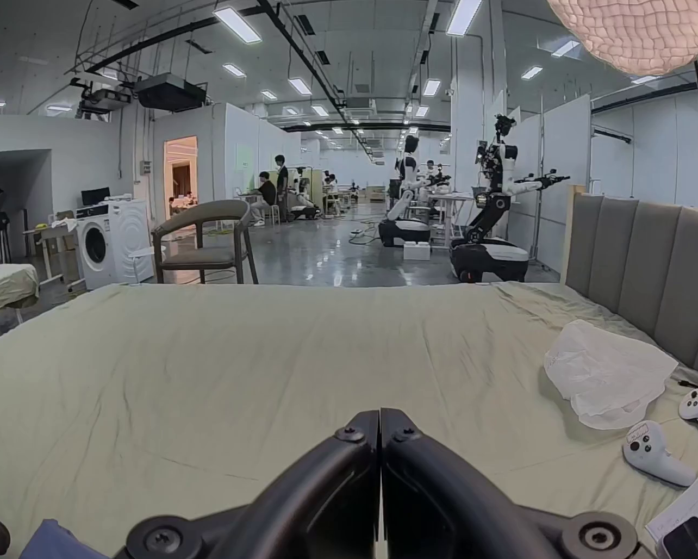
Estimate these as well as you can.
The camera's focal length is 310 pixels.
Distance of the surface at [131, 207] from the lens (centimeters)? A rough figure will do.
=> The camera is 255 centimeters from the surface at [131, 207].
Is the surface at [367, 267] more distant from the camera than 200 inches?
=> No.
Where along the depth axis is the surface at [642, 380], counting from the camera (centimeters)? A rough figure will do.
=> Close to 34 centimeters.
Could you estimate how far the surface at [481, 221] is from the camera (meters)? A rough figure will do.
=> It's roughly 2.52 meters from the lens.
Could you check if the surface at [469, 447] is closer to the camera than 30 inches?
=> Yes.
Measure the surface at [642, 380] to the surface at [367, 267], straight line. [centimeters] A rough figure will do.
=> roughly 296 centimeters
